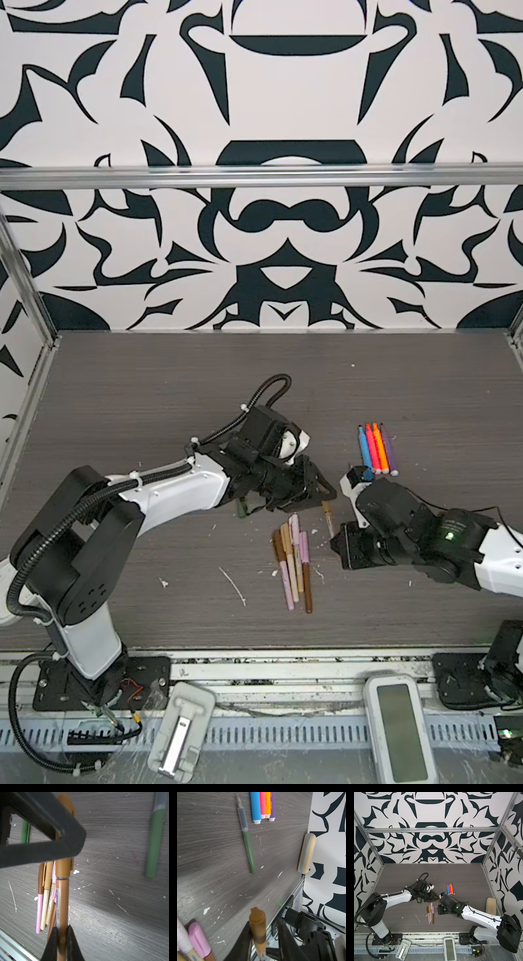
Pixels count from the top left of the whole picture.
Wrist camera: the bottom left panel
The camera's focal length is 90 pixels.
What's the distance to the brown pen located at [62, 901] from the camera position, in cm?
7.8 cm
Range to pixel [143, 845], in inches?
6.1 in
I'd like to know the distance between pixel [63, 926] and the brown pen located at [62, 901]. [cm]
2.1 cm
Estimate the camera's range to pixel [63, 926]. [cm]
8.1 cm
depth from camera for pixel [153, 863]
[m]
0.144 m
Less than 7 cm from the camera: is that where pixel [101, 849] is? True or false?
false
